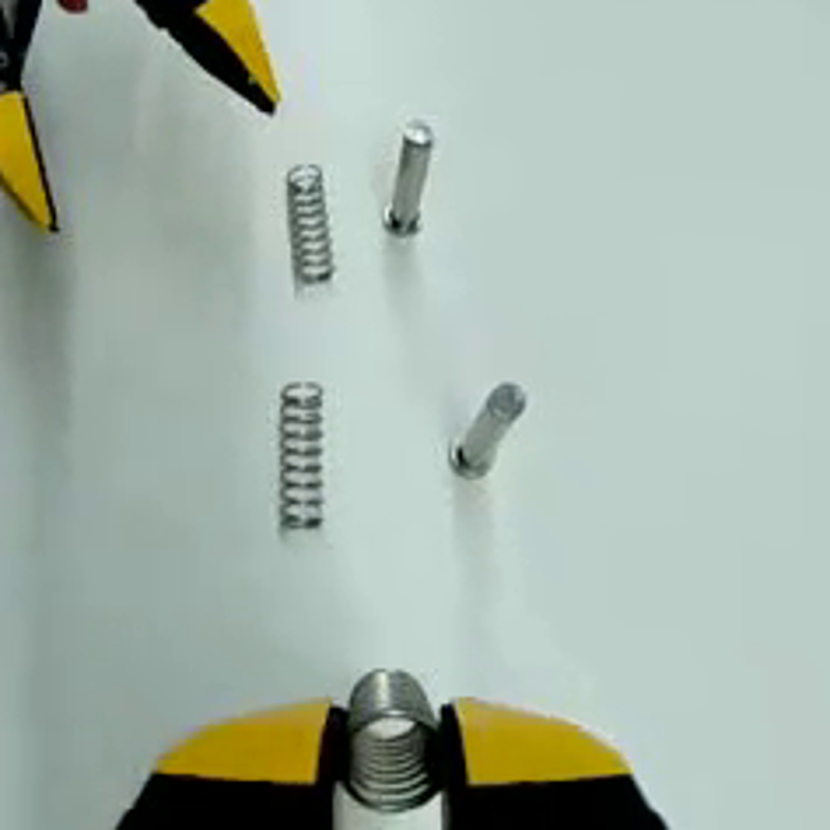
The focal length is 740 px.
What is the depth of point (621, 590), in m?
0.255
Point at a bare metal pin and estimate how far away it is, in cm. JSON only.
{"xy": [478, 446], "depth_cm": 24.7}
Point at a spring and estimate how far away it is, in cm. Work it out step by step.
Position in the image: (299, 400)
Edge pixels: (301, 383), (301, 527)
Span in pixels = 527 - 383 = 144 px
Actual span ≈ 5.3 cm
Distance from the camera = focal length * actual span / span in pixels = 740 * 5.3 / 144 = 27.2 cm
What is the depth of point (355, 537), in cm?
25.5
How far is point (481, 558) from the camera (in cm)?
25.6
